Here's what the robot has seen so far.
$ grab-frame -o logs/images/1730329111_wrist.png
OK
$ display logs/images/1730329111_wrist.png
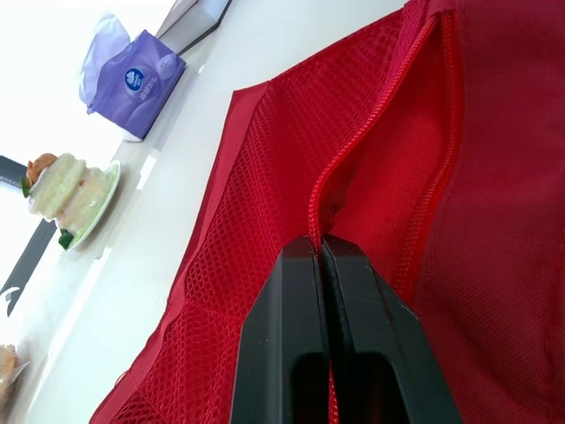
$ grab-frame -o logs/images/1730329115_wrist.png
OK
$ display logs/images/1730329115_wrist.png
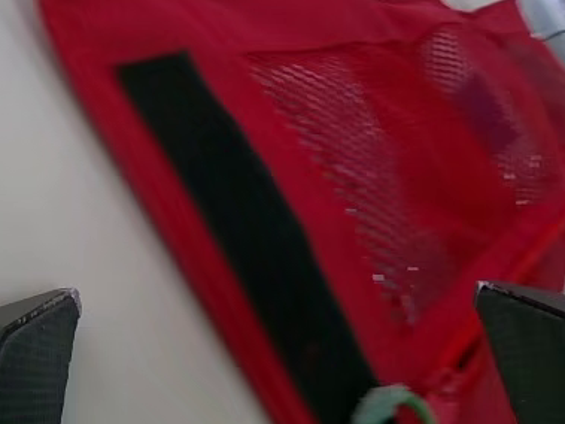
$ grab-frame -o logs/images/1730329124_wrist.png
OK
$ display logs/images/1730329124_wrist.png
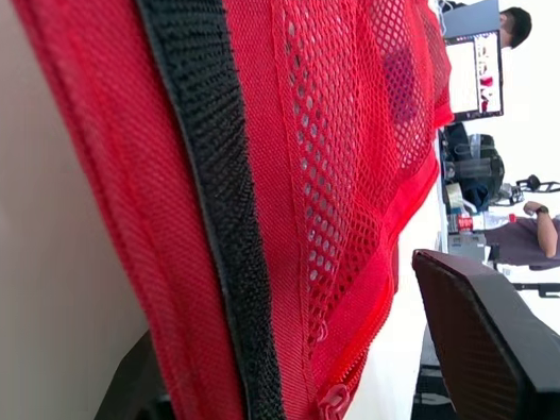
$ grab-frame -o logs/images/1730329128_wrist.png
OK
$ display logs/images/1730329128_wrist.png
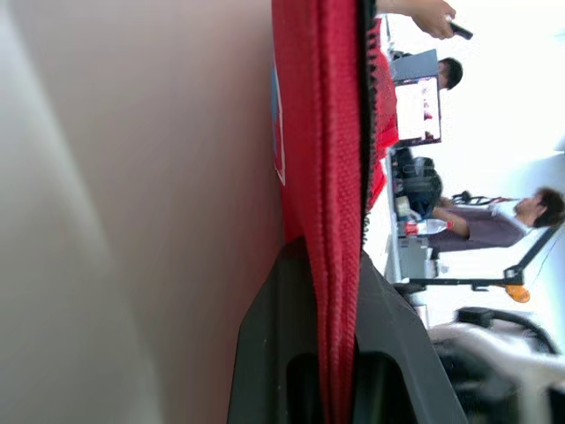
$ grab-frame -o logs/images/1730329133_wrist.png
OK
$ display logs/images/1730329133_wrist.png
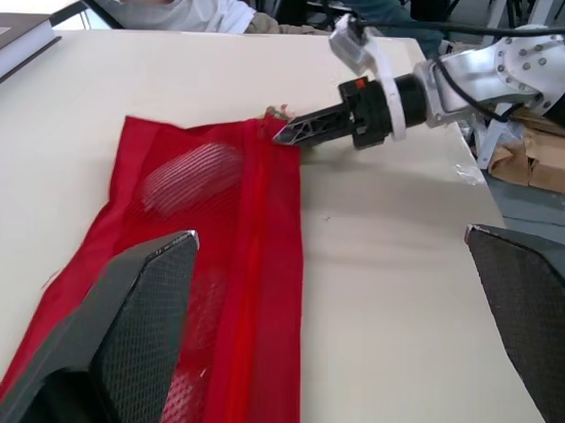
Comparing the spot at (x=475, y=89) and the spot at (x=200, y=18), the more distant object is the spot at (x=200, y=18).
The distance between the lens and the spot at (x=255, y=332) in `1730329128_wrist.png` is 62 millimetres.
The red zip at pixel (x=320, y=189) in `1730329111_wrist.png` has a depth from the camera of 101 millimetres.
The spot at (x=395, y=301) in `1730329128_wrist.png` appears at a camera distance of 67 millimetres.
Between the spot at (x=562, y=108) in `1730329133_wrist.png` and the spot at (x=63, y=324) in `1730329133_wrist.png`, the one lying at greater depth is the spot at (x=562, y=108) in `1730329133_wrist.png`.
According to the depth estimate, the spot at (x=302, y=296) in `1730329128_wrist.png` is 66 millimetres from the camera.
